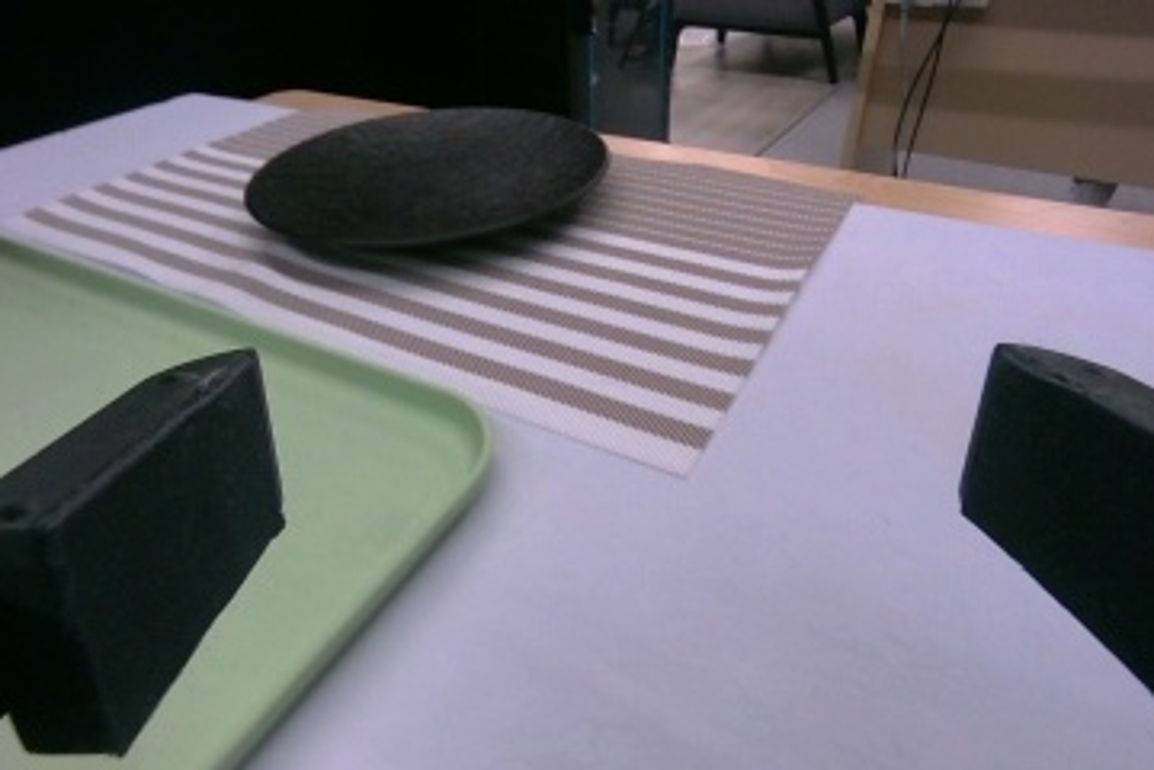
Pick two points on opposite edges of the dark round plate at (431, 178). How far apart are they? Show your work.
True size ~ 20.2 cm
Edges: (249, 207), (603, 148)
Size in the image = sqrt((603 - 249)**2 + (207 - 148)**2) = 359 px
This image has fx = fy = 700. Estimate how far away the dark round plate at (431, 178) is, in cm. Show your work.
Depth = focal length * true size / size in the image = 700 * 20.2 / 359 = 39.4 cm
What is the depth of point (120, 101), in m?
0.861
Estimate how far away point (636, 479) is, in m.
0.231
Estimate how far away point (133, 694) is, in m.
0.062
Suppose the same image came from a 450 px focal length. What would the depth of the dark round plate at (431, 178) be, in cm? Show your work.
Depth = focal length * true size / size in the image = 450 * 20.2 / 359 = 25.3 cm
